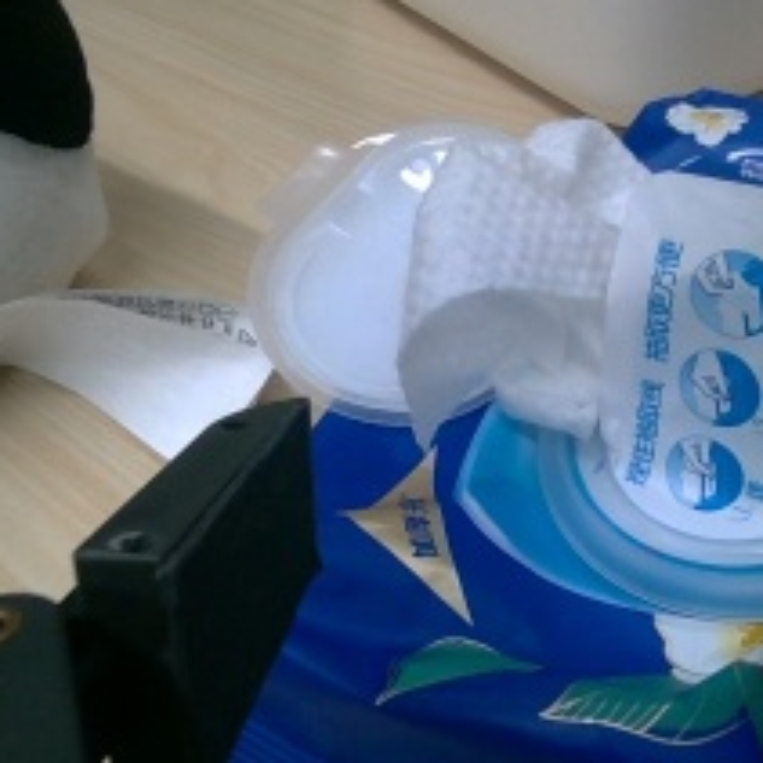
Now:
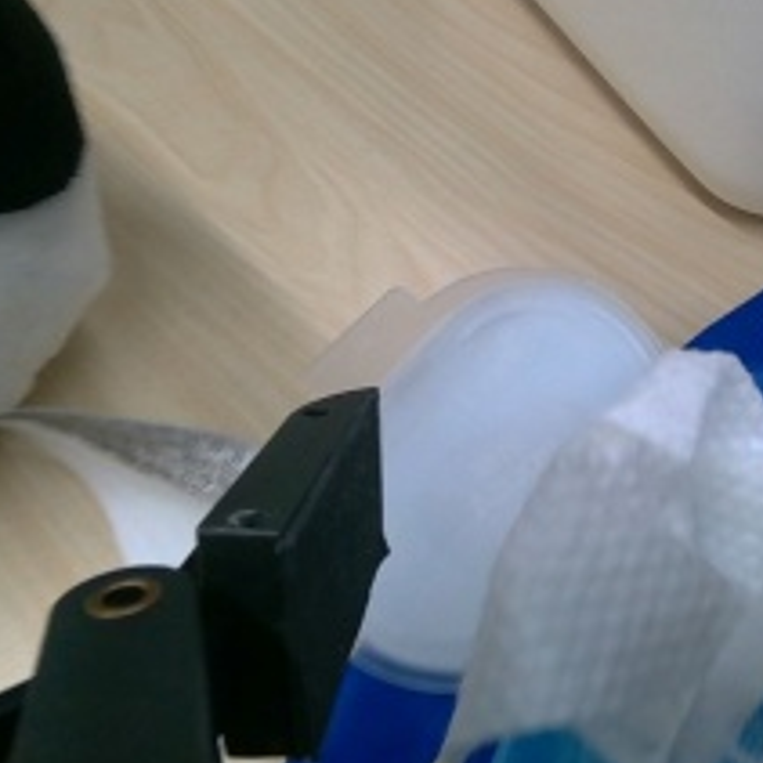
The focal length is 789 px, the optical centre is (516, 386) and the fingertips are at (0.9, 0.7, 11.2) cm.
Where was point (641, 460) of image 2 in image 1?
[526, 159]
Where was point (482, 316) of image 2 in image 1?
[400, 154]
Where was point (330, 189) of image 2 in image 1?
[269, 169]
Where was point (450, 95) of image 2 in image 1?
[365, 94]
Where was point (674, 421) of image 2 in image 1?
[553, 150]
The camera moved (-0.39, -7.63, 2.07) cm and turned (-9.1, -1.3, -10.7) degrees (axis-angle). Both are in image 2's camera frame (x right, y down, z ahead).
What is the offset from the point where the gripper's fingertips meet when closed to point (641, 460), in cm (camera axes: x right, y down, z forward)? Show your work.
In image 1: (526, 159)
Lens distortion: small
Without the rotation = (526, 159) rotated by (9.1, 1.3, 10.7) degrees = (602, 24)
Parallax in y = 24 - 460 = -436 px
Pixels from centre = 24 - 386 = -362 px
Depth = (focal length * move down - pixels from centre * move ahead) / parallax = (789 * (-7.63) - (-362) * 2.07) / (-436) = (-6020.07 - (-749.34)) / (-436) = -5270.73 / (-436) = 12.1 cm
Right of the camera = (x - centre x) * depth / focal length = (641 - 516) * 12.1 / 789 = 1.9 cm
Down from the camera = (y - centre y) * depth / focal length = (460 - 386) * 12.1 / 789 = 1.1 cm
Offset = (right, down, depth) - fingertips = (1.9, 1.1, 12.1) - (0.9, 0.7, 11.2) = (1.0, 0.4, 0.9) cm
Between the fingers? maybe
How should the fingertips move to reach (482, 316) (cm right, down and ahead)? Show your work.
In image 1: (400, 154)
Lens distortion: small
Without the rotation = (400, 154) rotated by (9.1, 1.3, 10.7) degrees = (471, -6)
Parallax in y = -6 - 316 = -322 px
Pixels from centre = -6 - 386 = -392 px
Depth = (focal length * move down - pixels from centre * move ahead) / parallax = (789 * (-7.63) - (-392) * 2.07) / (-322) = (-6020.07 - (-811.44)) / (-322) = -5208.63 / (-322) = 16.2 cm
Right of the camera = (x - centre x) * depth / focal length = (482 - 516) * 16.2 / 789 = -0.7 cm
Down from the camera = (y - centre y) * depth / focal length = (316 - 386) * 16.2 / 789 = -1.4 cm
Offset = (right, down, depth) - fingertips = (-0.7, -1.4, 16.2) - (0.9, 0.7, 11.2) = (-1.6, -2.1, 5.0) cm
Between the fingers? no
